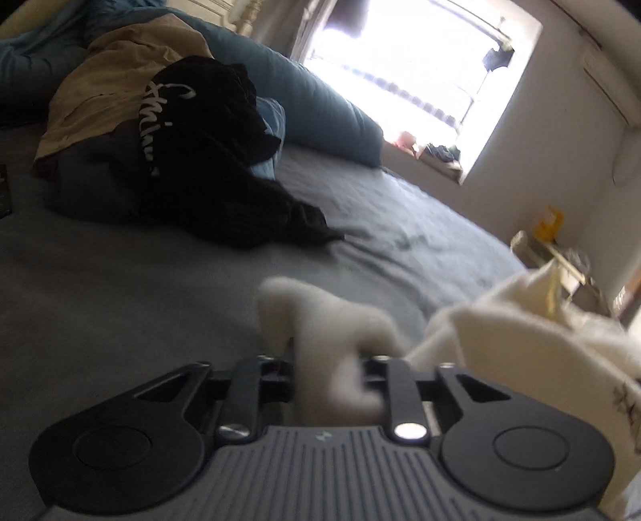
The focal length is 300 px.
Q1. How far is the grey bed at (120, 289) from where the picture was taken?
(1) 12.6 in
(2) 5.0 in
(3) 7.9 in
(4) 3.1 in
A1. 3

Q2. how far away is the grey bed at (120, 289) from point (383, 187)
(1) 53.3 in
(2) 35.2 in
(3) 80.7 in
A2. 2

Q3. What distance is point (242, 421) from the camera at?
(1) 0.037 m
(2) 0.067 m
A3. 2

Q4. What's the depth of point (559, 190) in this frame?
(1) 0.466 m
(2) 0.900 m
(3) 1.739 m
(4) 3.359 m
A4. 3

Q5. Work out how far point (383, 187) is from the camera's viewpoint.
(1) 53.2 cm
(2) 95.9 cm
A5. 2

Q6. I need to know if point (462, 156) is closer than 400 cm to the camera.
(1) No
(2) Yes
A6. 2

